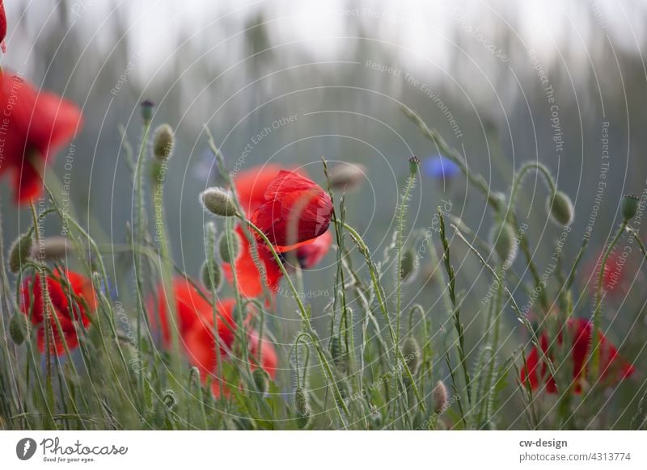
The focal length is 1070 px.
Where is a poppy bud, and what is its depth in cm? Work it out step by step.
Location: (504, 242)
Opposite edges: (500, 225), (508, 262)
Span in pixels = sqrt((508 - 500)**2 + (262 - 225)**2) = 38 px
True span ~ 2.1 cm
Depth = focal length * true span / span in pixels = 1070 * 2.1 / 38 = 59.1 cm
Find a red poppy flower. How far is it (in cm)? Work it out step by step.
Location: (577, 358)
Opposite edges: (526, 363), (632, 366)
Span in pixels = sqrt((632 - 526)**2 + (366 - 363)**2) = 106 px
True span ~ 5.9 cm
Depth = focal length * true span / span in pixels = 1070 * 5.9 / 106 = 59.6 cm
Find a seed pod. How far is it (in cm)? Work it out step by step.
Location: (19, 252)
Opposite edges: (11, 271), (29, 231)
Span in pixels = sqrt((29 - 11)**2 + (271 - 231)**2) = 44 px
True span ~ 2.4 cm
Depth = focal length * true span / span in pixels = 1070 * 2.4 / 44 = 58.4 cm
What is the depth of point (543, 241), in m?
0.608
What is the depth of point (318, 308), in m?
0.593
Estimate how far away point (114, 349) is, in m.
0.565
